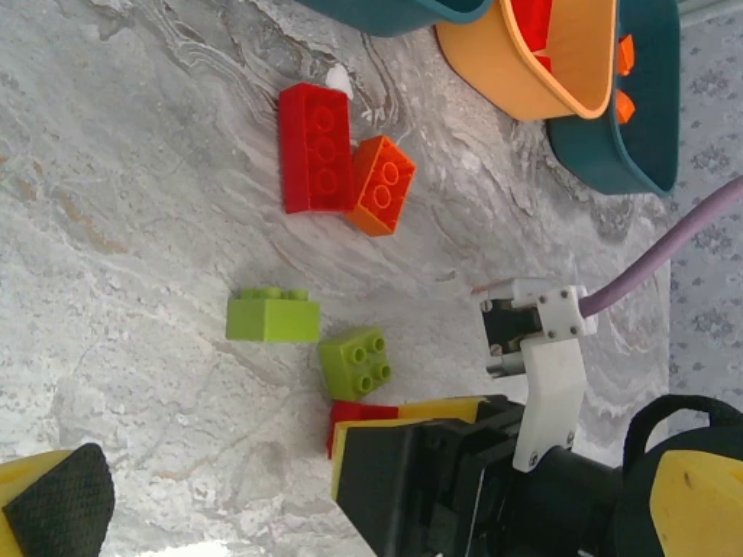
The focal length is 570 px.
If a cloth were dragged sideways across the view toward the right, which would be the final one it met, the orange brick at (383, 184) or the loose lime green brick at (271, 316)? -> the orange brick
Taking x as the pixel column, increasing rightward, which object would argmin over x return: the orange brick at (383, 184) or the loose lime green brick at (271, 316)? -> the loose lime green brick
